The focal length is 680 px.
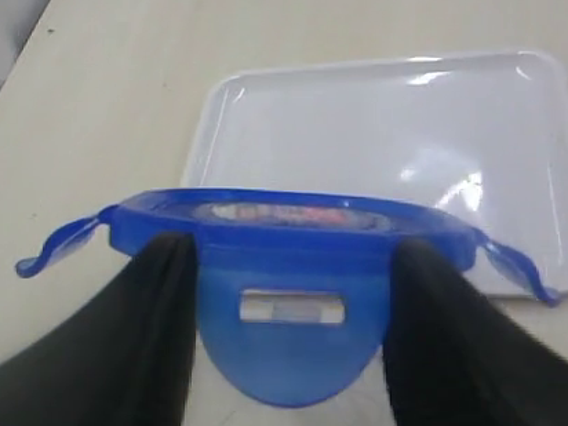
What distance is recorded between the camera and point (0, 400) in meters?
0.068

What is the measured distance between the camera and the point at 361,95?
0.494 m

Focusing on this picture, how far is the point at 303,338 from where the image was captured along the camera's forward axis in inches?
4.70

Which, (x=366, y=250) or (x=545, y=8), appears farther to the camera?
(x=545, y=8)

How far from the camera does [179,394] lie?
110 millimetres

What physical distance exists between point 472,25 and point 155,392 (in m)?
0.476

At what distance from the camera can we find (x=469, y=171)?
1.400ft

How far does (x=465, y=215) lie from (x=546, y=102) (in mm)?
104

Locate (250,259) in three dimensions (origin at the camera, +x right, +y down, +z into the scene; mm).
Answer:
(-6, 8, 118)

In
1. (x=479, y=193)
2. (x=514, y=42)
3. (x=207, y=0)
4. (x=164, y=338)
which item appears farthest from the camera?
(x=207, y=0)

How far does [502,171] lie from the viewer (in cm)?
42.0

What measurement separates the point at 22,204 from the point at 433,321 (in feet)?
1.585

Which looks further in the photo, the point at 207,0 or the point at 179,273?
the point at 207,0

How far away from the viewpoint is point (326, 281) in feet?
0.387

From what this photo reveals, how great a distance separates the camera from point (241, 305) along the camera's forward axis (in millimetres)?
119

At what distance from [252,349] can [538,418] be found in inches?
2.41

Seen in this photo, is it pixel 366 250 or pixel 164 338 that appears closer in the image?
pixel 164 338

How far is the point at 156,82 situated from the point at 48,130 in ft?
0.318

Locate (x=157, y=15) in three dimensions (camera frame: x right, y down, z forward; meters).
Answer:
(-0.120, -0.187, 0.633)

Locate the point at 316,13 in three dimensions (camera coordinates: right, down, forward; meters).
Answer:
(0.028, -0.172, 0.570)

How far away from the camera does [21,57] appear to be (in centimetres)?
65.4

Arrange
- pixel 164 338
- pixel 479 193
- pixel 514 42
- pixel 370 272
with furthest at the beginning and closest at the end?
pixel 514 42 > pixel 479 193 > pixel 370 272 > pixel 164 338

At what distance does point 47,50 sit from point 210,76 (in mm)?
194
